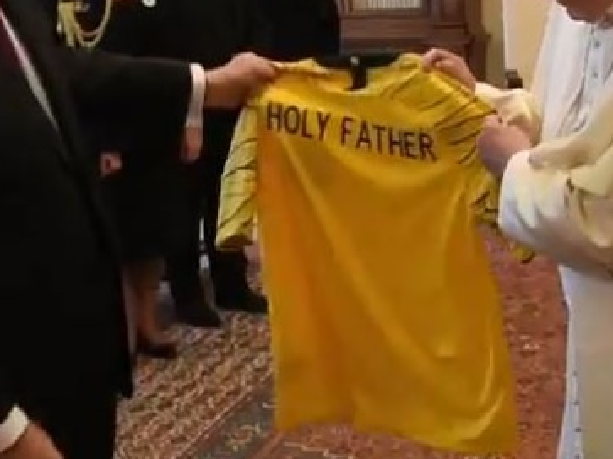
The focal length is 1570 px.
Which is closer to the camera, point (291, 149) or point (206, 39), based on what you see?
point (291, 149)

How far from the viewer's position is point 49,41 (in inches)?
93.6

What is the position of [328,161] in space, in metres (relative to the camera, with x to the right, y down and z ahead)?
(0.04, -0.14, 3.12)

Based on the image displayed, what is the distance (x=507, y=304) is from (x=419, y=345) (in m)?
3.15

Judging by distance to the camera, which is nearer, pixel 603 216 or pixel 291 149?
pixel 603 216

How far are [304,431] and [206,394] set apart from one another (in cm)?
50

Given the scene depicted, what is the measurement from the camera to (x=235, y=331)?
5903 millimetres

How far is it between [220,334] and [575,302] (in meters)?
3.39

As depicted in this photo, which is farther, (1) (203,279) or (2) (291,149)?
(1) (203,279)

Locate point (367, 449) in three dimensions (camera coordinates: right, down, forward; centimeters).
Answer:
(18, 65, 465)

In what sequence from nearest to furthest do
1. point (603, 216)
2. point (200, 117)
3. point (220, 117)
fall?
point (603, 216)
point (200, 117)
point (220, 117)

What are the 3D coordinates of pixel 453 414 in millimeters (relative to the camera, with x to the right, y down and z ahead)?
(293, 368, 3153)

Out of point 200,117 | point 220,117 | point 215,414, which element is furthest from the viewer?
point 220,117

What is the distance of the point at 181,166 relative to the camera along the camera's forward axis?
18.2 ft

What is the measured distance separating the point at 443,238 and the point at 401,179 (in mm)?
143

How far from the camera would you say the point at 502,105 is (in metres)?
2.95

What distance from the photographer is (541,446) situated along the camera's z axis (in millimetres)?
4567

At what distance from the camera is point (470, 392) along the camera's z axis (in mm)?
3119

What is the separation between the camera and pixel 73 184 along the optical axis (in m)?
2.23

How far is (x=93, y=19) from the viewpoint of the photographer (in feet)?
17.4

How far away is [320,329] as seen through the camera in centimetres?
319

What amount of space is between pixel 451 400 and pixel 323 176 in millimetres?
514

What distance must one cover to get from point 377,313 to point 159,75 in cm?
67
